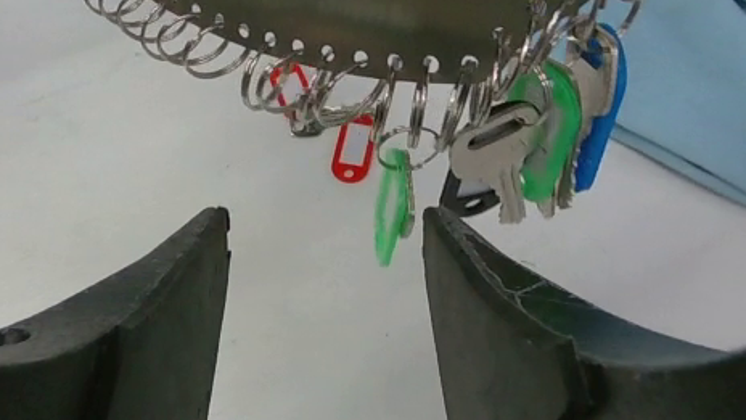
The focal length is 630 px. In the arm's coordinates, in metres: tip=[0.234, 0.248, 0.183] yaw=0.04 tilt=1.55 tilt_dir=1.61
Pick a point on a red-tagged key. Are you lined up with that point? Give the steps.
Red-tagged key: pixel (354, 152)
Where the gripper would land if lowered straight down: (320, 414)
Gap right in the picture ≈ 0.019 m
Gap up in the picture ≈ 0.148 m
Picture right, in the arm's axes = (cos(yaw), sin(yaw)) = (cos(0.04), sin(0.04)) = (0.999, 0.040)
Picture up, in the arm's axes = (-sin(yaw), cos(yaw)) = (-0.040, 0.999)
Move = gap right × picture right + gap up × picture up = 0.019 × (0.999, 0.040) + 0.148 × (-0.040, 0.999) = (0.013, 0.149) m
Goal = tip + move = (0.234, 0.248) + (0.013, 0.149) = (0.247, 0.397) m
Distance to move = √(0.013² + 0.149²) = 0.150 m
Lined up (within 0.02 m)? 0.150 ≥ 0.02, so no
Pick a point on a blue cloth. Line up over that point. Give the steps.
Blue cloth: pixel (737, 44)
Where the gripper would land if lowered straight down: (320, 414)
Gap right in the picture ≈ 0.241 m
Gap up in the picture ≈ 0.190 m
Picture right, in the arm's axes = (cos(yaw), sin(yaw)) = (cos(0.04), sin(0.04)) = (0.999, 0.040)
Picture up, in the arm's axes = (-sin(yaw), cos(yaw)) = (-0.040, 0.999)
Move = gap right × picture right + gap up × picture up = 0.241 × (0.999, 0.040) + 0.190 × (-0.040, 0.999) = (0.233, 0.199) m
Goal = tip + move = (0.234, 0.248) + (0.233, 0.199) = (0.467, 0.447) m
Distance to move = √(0.233² + 0.199²) = 0.306 m
Lined up before the move (within 0.02 m)? 0.306 ≥ 0.02, so no
